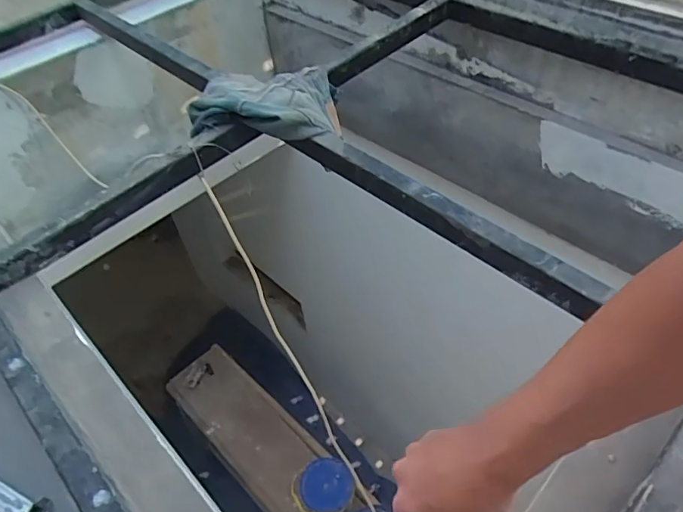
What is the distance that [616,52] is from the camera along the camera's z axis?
3.505ft

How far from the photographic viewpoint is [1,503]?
814mm

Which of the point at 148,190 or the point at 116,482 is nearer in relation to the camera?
the point at 116,482

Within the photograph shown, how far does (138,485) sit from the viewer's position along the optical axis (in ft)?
2.178

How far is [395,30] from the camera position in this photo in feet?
4.115

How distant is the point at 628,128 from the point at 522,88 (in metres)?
0.278

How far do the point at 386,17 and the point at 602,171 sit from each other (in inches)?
32.43

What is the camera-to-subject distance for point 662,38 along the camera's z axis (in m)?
1.012

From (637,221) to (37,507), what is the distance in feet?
4.557

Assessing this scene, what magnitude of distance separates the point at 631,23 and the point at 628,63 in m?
0.075

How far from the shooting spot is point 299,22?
1.950 meters

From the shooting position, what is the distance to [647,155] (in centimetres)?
117.6

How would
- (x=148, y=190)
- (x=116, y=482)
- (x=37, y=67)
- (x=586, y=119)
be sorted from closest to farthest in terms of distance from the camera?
(x=116, y=482)
(x=148, y=190)
(x=586, y=119)
(x=37, y=67)

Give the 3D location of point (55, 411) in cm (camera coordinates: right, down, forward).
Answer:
(-37.7, 20.5, 67.6)

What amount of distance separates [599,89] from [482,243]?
0.626 metres

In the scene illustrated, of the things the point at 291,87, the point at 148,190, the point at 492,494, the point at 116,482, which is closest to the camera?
the point at 492,494

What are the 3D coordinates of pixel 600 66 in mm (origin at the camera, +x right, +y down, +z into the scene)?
(569, -415, 1124)

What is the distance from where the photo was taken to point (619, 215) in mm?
1297

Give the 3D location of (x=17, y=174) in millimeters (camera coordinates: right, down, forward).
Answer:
(-979, -246, 1546)

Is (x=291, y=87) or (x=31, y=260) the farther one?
(x=291, y=87)

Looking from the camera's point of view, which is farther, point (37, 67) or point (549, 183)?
point (37, 67)

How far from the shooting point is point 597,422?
364 millimetres

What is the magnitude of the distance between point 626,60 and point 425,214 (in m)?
0.588
